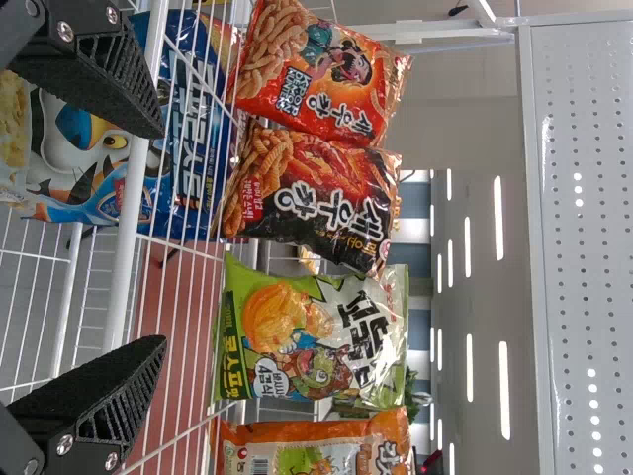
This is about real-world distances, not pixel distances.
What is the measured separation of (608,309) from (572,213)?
11.4 centimetres

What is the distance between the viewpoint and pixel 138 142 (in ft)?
0.91

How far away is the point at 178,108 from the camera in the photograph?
44.0 cm

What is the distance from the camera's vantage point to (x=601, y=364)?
42.1 centimetres

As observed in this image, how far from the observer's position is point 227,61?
1.548 feet

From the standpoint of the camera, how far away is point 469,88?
5.289 feet

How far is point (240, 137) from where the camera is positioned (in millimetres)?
495

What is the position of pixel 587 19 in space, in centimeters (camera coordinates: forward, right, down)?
(49.5, 34.2, -27.7)

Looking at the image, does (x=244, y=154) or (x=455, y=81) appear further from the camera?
(x=455, y=81)

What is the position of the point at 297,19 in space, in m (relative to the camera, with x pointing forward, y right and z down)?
(0.460, -0.028, -0.257)

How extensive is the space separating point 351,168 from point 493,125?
1534 mm

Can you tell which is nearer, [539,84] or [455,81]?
[539,84]

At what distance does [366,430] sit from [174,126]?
0.40 metres

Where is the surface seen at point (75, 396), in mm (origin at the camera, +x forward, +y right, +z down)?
(98, -62, 41)

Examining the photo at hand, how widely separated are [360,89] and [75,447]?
47.9 centimetres

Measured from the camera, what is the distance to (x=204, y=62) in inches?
17.67

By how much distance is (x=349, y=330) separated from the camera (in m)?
0.42

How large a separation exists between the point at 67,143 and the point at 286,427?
1.284ft

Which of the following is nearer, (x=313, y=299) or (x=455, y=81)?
(x=313, y=299)

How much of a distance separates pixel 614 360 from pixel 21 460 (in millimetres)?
520

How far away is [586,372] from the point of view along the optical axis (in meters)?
0.42
